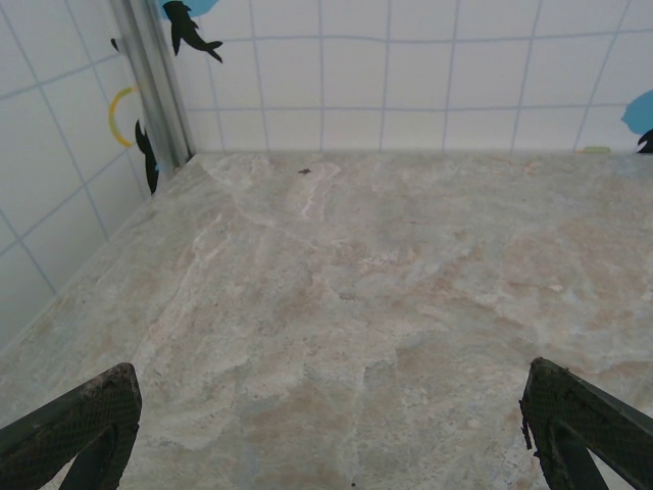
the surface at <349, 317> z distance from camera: 26.0 centimeters
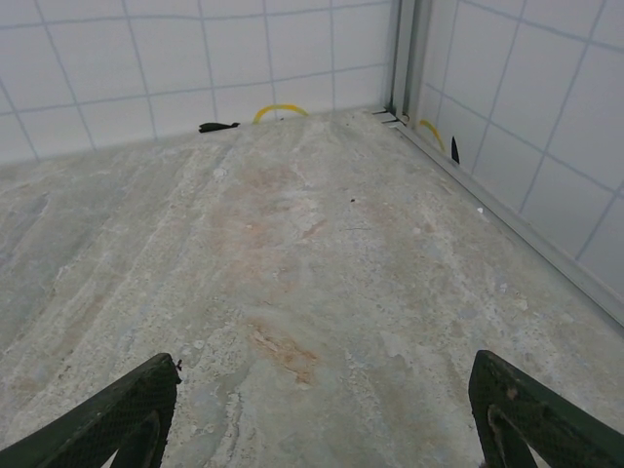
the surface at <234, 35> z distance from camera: 41.9 centimeters
